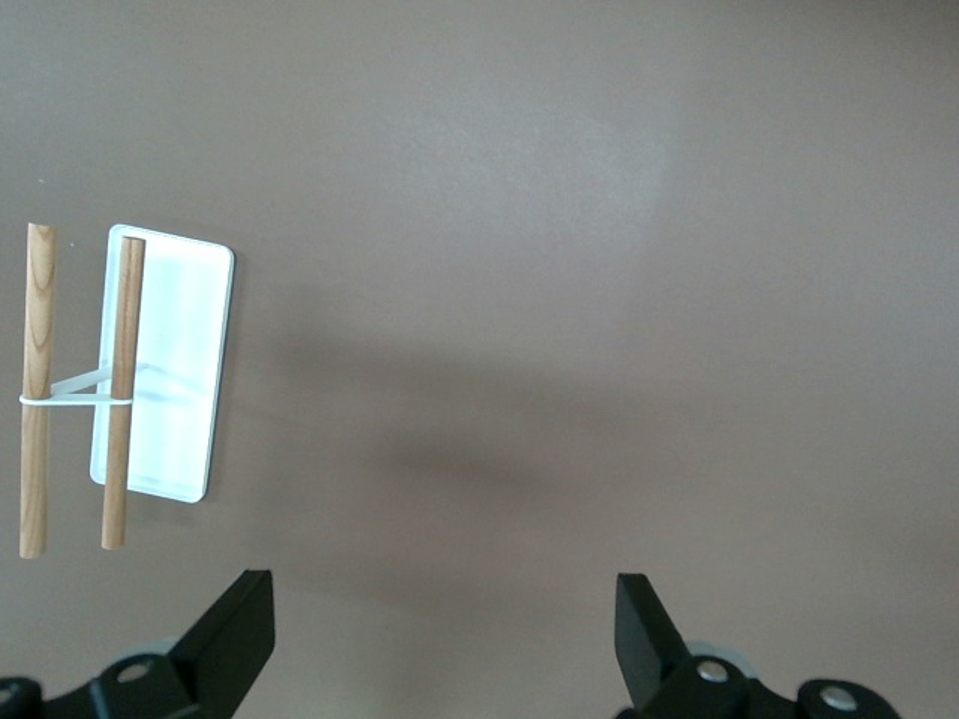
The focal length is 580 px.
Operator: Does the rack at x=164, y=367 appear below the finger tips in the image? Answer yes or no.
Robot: No.
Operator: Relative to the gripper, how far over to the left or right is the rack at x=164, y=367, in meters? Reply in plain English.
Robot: To line the gripper up with the rack at x=164, y=367, it needs to move 0.274 meters left.
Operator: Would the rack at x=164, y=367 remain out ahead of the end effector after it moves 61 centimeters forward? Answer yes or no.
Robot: No.
